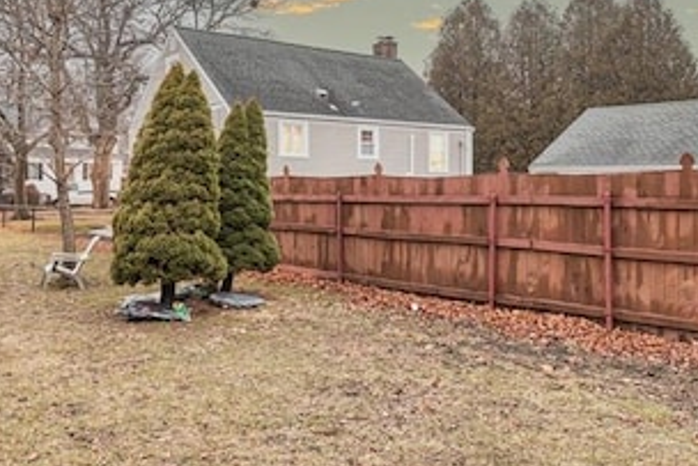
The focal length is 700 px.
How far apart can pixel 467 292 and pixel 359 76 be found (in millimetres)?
20954

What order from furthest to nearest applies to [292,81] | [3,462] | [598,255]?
[292,81] > [598,255] > [3,462]

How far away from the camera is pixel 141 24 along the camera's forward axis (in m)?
26.4

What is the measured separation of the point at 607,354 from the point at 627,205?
1.85m

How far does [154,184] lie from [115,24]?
62.4ft

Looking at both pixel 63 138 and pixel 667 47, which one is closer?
pixel 63 138

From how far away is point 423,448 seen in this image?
4726 mm

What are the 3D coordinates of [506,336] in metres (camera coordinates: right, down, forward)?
(1.78, 1.19, 8.43)

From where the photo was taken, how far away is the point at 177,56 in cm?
2579

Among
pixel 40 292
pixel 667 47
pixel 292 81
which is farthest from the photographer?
pixel 667 47

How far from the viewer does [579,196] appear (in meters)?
8.90

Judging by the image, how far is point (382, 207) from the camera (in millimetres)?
11292

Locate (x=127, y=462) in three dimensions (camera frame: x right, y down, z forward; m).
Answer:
(-1.40, 1.43, 4.30)

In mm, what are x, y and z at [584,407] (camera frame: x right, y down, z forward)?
(1807, 1356, 5772)

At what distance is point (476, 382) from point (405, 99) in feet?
82.0

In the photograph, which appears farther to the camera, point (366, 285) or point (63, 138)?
point (63, 138)

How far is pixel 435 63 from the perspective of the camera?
4261 centimetres

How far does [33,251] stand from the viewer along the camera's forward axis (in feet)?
52.6

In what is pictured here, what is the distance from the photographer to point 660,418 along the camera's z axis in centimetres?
556

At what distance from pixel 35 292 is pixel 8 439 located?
21.2 ft

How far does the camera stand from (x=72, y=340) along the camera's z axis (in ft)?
24.5

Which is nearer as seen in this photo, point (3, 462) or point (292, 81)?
point (3, 462)

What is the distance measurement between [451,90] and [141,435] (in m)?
39.1
